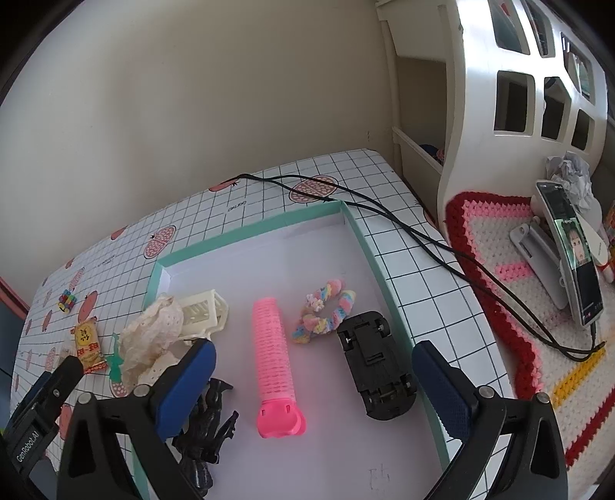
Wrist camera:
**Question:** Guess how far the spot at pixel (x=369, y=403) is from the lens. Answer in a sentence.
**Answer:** The scene depth at the spot at pixel (x=369, y=403) is 12.4 cm.

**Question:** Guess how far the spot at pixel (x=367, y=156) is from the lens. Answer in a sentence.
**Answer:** The scene depth at the spot at pixel (x=367, y=156) is 35.0 cm.

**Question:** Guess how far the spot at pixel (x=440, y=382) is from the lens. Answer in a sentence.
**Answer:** The scene depth at the spot at pixel (x=440, y=382) is 7.4 cm.

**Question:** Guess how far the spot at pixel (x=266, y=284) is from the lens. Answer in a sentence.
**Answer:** The scene depth at the spot at pixel (x=266, y=284) is 22.4 cm.

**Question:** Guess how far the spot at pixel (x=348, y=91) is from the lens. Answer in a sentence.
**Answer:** The scene depth at the spot at pixel (x=348, y=91) is 35.1 cm.

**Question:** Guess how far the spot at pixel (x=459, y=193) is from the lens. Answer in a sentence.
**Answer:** The scene depth at the spot at pixel (x=459, y=193) is 20.8 cm.

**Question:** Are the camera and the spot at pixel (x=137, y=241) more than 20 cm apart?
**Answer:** Yes.

